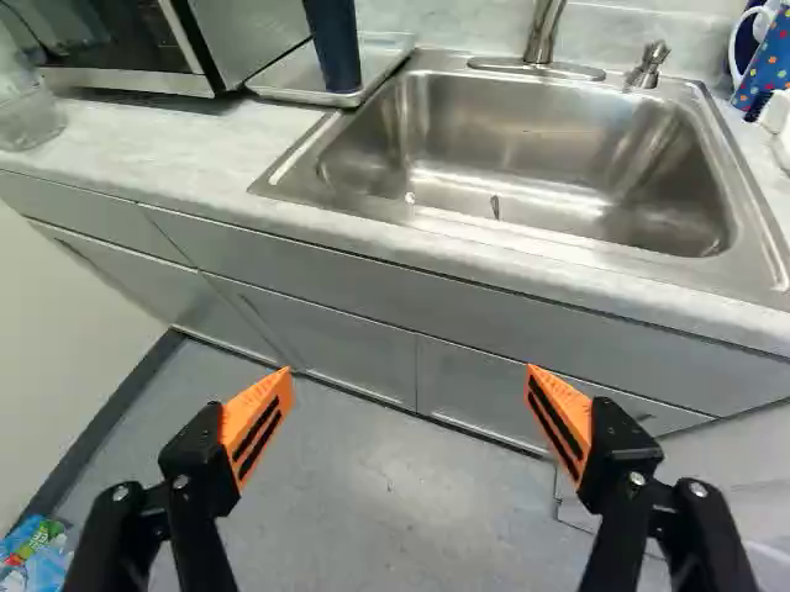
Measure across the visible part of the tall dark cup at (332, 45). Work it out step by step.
True size ~ 7.2 cm
Edges: (315, 47), (357, 43)
Size in pixels = sqrt((357 - 315)**2 + (47 - 43)**2) = 42 px
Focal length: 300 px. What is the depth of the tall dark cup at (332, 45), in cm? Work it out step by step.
Depth = focal length * true size / size in pixels = 300 * 7.2 / 42 = 51.4 cm
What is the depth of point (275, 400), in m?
0.160
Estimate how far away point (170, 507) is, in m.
0.095
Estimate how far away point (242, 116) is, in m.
0.519
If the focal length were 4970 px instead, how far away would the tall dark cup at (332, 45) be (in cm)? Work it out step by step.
Depth = focal length * true size / size in pixels = 4970 * 7.2 / 42 = 852.0 cm
